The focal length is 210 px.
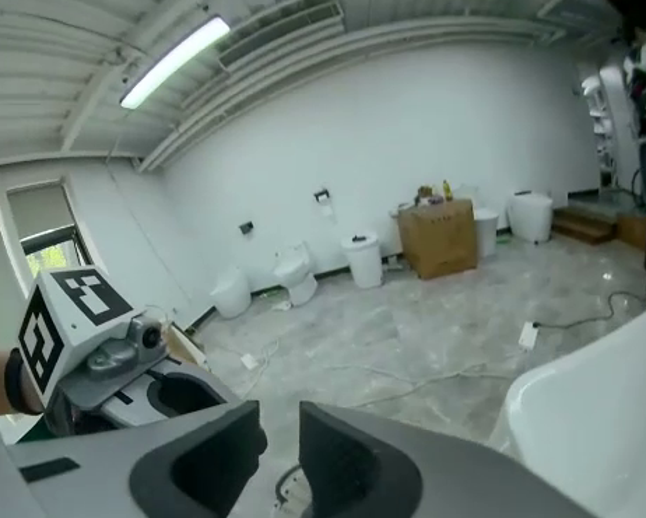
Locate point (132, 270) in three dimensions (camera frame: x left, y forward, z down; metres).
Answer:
(2.278, 1.931, 0.046)

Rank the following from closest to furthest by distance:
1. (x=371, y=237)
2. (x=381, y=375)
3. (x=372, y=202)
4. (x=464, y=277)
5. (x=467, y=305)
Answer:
(x=381, y=375)
(x=467, y=305)
(x=464, y=277)
(x=371, y=237)
(x=372, y=202)

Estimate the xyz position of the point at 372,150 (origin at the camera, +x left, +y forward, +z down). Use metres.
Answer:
(-0.610, 2.495, -1.292)

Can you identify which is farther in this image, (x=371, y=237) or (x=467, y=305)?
(x=371, y=237)

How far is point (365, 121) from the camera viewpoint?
2.413 meters

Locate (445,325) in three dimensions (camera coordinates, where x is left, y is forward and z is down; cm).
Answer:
(-82.2, 129.7, 40.4)

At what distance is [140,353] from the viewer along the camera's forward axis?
0.110 meters

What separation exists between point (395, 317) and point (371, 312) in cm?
22.4

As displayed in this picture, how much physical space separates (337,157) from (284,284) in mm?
1658

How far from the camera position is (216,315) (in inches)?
114.10

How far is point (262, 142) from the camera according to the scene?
2.574m

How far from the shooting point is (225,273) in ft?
9.273

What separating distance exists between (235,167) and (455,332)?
3003 mm

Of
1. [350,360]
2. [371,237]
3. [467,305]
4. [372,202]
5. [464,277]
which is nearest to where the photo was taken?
[350,360]

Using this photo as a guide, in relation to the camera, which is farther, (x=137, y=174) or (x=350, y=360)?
(x=137, y=174)

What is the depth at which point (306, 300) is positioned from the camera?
2.396 m

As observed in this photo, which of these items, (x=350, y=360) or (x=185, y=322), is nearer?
(x=350, y=360)

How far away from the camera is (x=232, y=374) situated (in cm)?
139.1

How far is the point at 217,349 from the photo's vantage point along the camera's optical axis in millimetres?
1863

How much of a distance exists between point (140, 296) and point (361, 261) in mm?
2609

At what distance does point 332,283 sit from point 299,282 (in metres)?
0.492

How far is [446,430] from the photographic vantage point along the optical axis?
25.30 inches

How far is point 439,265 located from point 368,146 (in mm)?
1570
